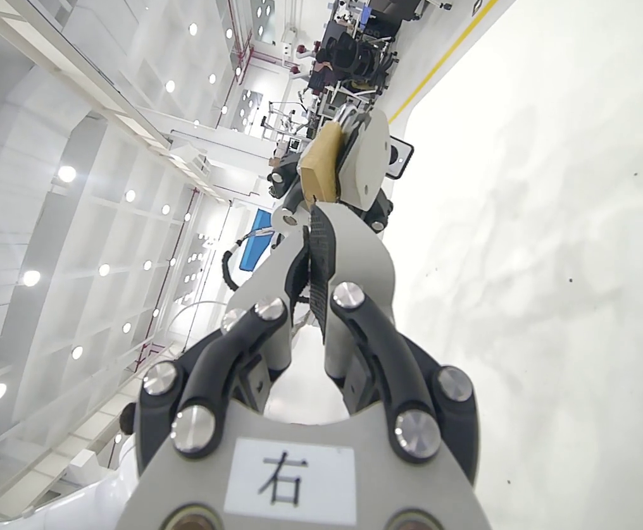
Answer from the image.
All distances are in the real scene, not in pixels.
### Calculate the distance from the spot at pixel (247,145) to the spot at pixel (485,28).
approx. 3726 millimetres

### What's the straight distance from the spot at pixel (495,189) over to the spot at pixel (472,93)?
approx. 173 millimetres

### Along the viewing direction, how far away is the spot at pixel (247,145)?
approx. 4705 millimetres

